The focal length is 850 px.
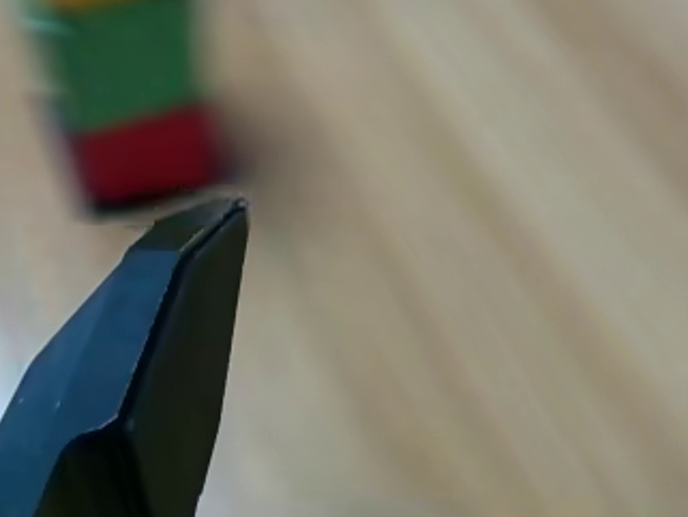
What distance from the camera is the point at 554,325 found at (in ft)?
0.81

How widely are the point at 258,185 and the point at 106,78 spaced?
0.215 feet

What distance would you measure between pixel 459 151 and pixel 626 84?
0.250ft

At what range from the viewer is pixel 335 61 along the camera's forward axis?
299 millimetres

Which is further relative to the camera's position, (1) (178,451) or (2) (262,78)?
(2) (262,78)

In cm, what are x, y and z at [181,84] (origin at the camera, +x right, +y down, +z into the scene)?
(-4.3, -4.7, 22.7)

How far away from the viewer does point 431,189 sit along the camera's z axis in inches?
10.67

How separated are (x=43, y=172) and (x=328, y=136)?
8.9 centimetres

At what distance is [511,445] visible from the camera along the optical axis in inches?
8.89

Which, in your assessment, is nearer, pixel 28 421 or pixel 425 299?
pixel 28 421

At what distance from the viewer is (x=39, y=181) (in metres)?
0.26

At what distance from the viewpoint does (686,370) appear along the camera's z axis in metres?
0.24

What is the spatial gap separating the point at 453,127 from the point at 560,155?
3.8 cm

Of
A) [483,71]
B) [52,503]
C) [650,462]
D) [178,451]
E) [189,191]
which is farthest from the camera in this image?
[483,71]

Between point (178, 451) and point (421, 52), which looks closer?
point (178, 451)

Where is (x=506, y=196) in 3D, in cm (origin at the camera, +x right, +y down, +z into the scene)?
(5.3, -2.0, 27.2)

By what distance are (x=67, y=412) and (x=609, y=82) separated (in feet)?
0.87

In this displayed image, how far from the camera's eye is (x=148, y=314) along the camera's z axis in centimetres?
9.4

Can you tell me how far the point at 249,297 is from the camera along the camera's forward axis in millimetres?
246

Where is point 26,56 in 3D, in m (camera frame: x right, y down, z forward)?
(-0.105, -0.067, 0.285)

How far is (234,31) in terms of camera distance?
0.30m

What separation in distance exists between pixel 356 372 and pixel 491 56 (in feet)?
0.45

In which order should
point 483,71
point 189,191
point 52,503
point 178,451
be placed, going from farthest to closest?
point 483,71 > point 189,191 > point 178,451 > point 52,503
